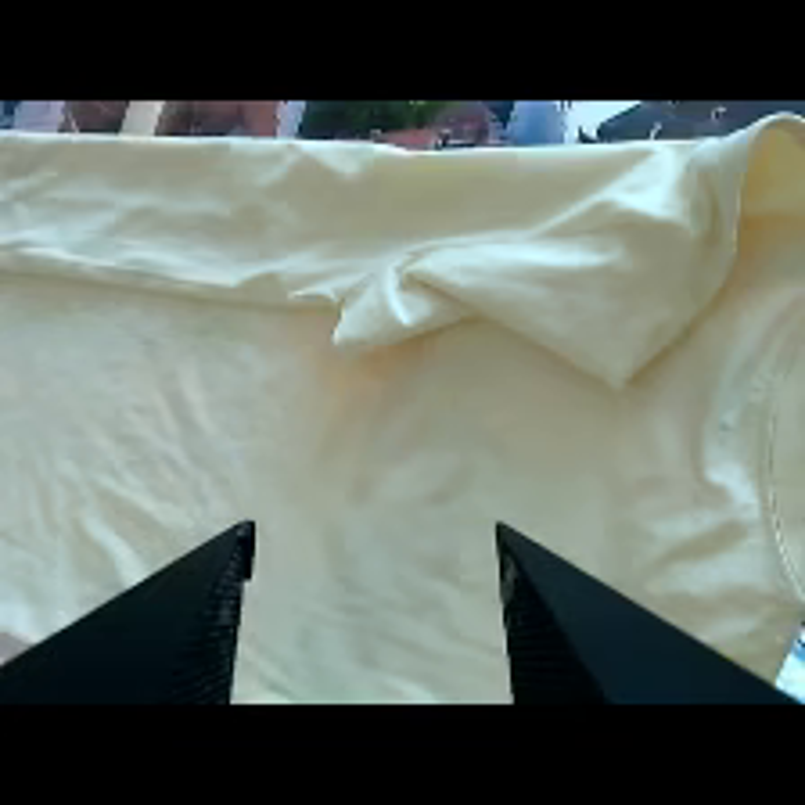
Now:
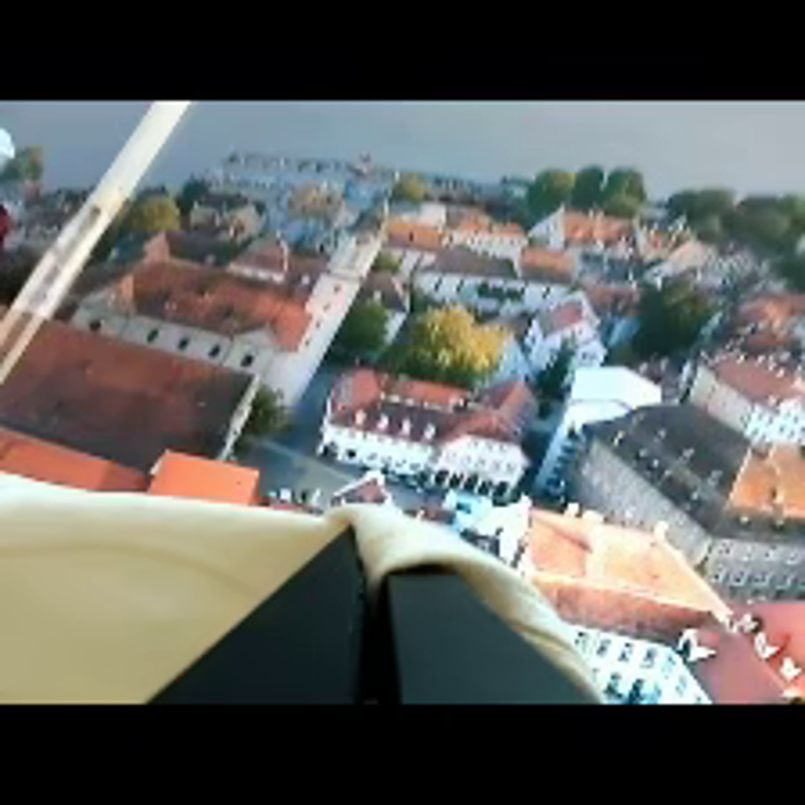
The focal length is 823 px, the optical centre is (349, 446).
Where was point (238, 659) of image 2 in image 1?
on the gripper
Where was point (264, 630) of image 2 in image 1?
on the gripper
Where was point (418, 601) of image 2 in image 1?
on the gripper
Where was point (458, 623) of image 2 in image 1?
on the gripper
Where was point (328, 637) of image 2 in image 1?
on the gripper
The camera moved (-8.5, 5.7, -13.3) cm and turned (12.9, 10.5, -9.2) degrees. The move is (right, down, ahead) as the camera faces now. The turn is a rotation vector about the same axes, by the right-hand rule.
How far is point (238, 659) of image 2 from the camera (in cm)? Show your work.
Match in image 1: it moves with the camera, so can't triangulate
Estimated depth: about 10.7 cm
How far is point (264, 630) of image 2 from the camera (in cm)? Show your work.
Match in image 1: it moves with the camera, so can't triangulate
Estimated depth: about 11.6 cm
